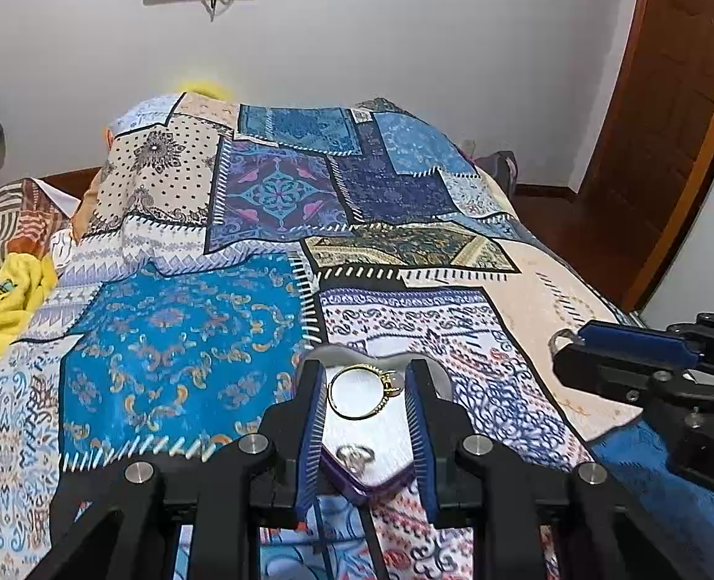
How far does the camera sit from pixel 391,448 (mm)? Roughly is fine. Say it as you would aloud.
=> two hundred seven millimetres
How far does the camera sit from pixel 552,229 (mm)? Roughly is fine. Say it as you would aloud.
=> one thousand seven hundred eighty-one millimetres
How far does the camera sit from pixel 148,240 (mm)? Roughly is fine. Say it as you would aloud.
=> four hundred thirty-four millimetres
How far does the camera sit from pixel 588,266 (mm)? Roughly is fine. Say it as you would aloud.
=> one thousand five hundred seventy millimetres
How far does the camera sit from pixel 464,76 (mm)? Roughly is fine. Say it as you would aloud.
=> one thousand four hundred fifty-five millimetres
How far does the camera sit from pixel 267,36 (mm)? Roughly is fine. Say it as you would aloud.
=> one thousand one hundred forty-seven millimetres
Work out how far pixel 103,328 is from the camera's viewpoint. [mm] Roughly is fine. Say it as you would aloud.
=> two hundred seventy millimetres
